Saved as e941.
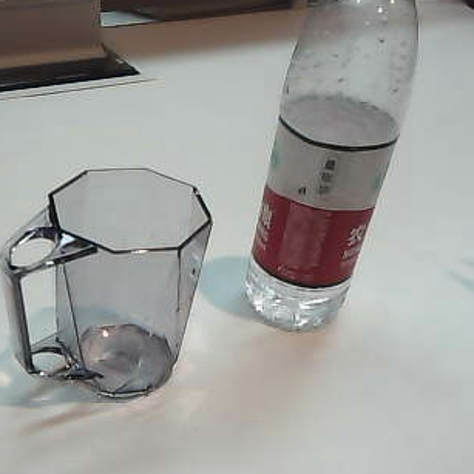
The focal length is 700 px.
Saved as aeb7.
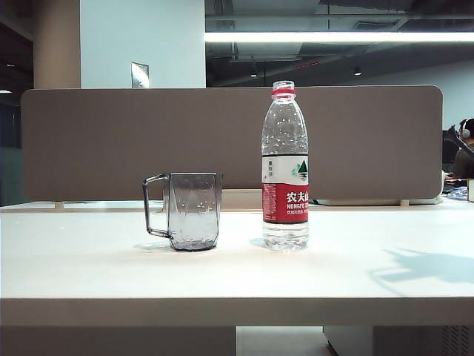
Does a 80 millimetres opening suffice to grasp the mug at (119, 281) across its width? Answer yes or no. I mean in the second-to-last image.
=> no
